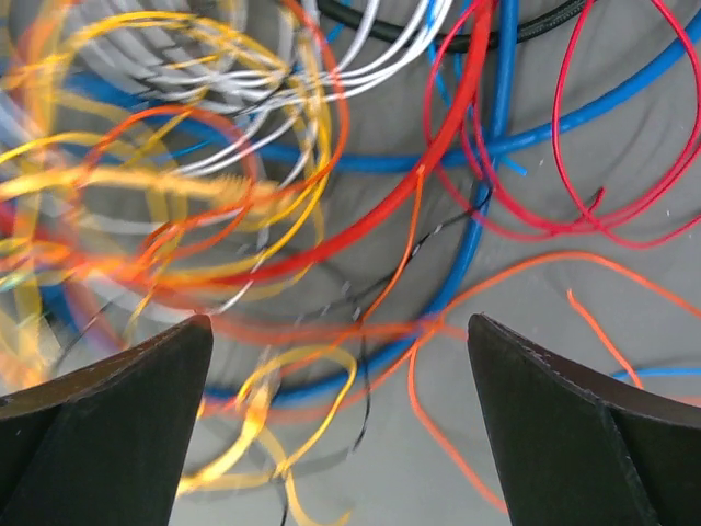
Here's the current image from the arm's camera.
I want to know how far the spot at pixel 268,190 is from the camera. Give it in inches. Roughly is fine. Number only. 6
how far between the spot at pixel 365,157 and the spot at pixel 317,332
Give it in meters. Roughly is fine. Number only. 0.08
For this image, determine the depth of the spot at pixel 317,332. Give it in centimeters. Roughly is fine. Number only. 19
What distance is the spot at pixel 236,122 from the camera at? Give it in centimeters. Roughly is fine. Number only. 16
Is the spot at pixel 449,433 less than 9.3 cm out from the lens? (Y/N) N.
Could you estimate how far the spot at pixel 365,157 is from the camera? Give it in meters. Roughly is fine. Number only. 0.17
